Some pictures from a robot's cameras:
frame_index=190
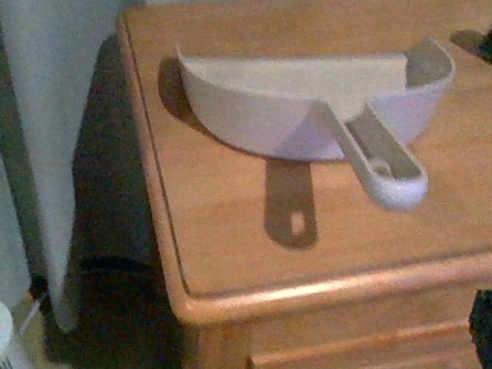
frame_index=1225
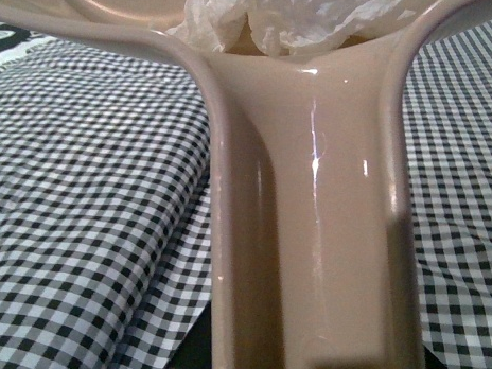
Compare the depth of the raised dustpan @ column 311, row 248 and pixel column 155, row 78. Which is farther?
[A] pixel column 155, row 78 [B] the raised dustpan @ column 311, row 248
[A] pixel column 155, row 78

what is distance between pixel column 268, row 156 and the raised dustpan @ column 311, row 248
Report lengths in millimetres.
21 mm

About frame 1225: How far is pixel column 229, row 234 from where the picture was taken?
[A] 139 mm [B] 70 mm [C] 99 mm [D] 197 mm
[B] 70 mm

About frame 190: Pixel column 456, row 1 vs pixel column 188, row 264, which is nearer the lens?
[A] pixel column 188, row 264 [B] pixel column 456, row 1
[A] pixel column 188, row 264

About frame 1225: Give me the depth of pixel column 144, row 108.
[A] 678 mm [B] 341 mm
[A] 678 mm

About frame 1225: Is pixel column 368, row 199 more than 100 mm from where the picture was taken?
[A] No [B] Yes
[A] No

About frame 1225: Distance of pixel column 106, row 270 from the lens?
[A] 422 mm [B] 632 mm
[A] 422 mm

